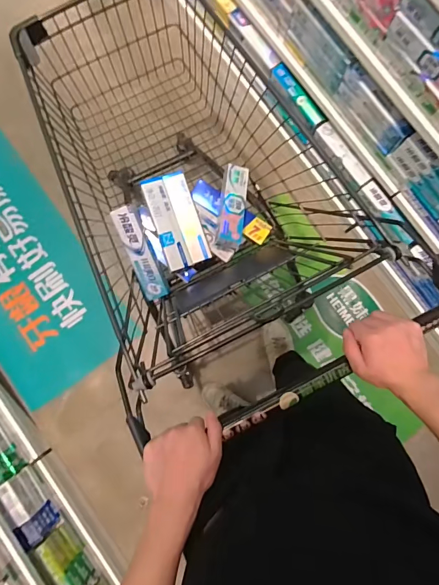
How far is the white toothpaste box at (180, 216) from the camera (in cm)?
95.2
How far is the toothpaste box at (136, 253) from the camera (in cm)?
95.2
